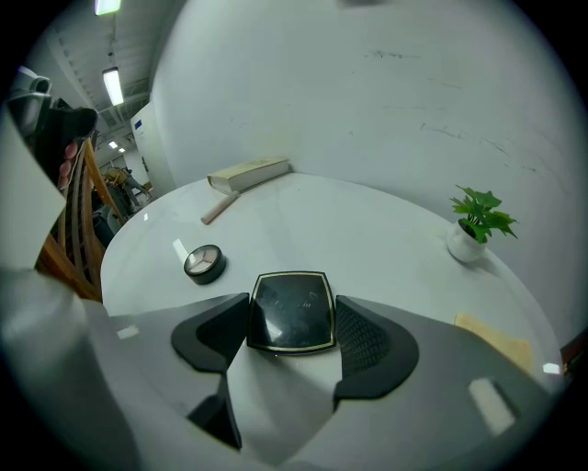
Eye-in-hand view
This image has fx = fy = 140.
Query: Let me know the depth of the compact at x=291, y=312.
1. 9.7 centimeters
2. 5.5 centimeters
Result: 1
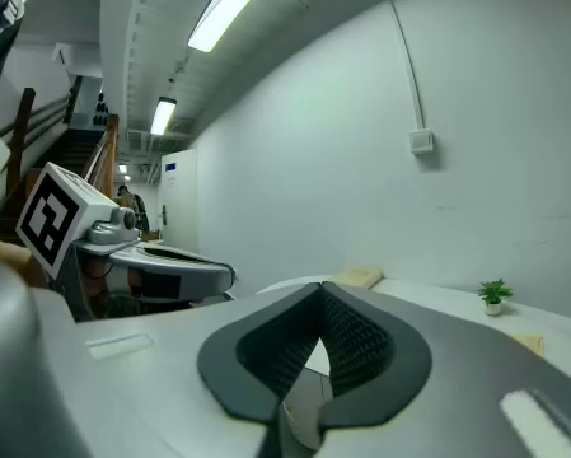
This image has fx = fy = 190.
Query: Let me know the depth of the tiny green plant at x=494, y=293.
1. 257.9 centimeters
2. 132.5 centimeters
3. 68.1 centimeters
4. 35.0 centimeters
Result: 4
